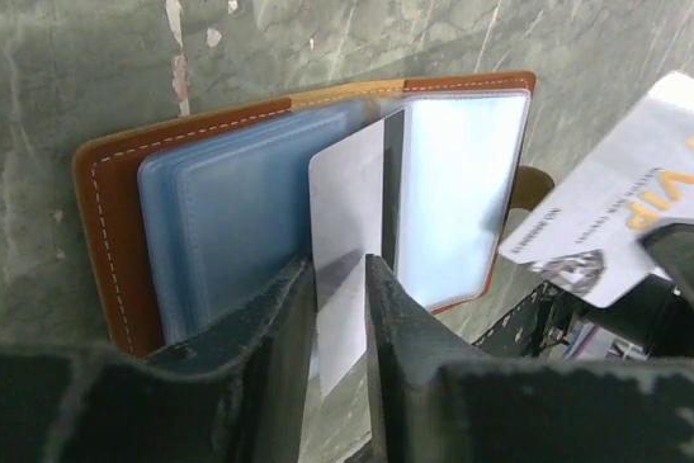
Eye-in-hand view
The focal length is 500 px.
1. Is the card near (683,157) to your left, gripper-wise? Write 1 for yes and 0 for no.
0
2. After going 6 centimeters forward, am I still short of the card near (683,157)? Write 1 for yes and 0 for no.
0
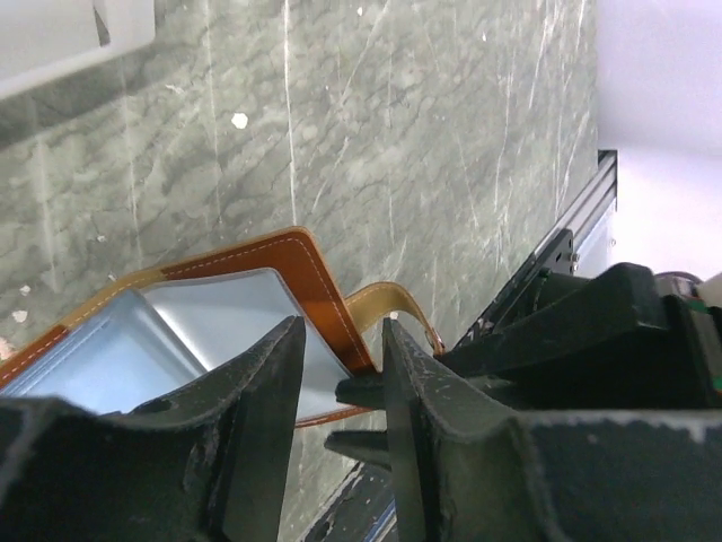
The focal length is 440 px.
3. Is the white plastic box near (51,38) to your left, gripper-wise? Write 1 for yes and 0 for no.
1
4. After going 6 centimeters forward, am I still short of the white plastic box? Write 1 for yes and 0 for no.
0
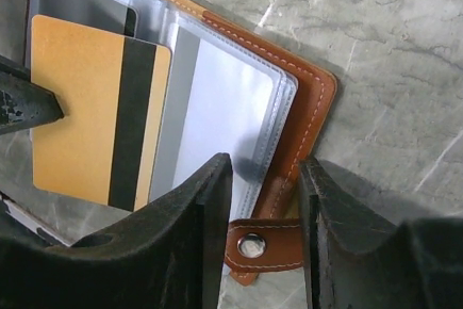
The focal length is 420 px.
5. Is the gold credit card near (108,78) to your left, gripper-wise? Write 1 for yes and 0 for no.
1
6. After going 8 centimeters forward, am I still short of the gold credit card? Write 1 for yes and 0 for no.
0
